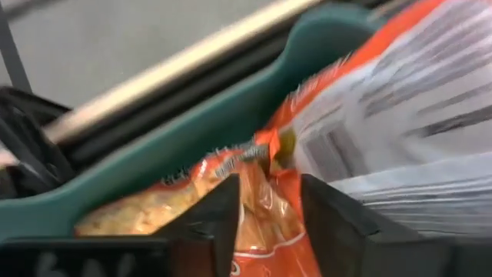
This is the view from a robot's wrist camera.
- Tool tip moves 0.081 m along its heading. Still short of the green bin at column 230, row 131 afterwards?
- Nope.
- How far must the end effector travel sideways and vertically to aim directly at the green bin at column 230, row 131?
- Left by 0.020 m and up by 0.012 m.
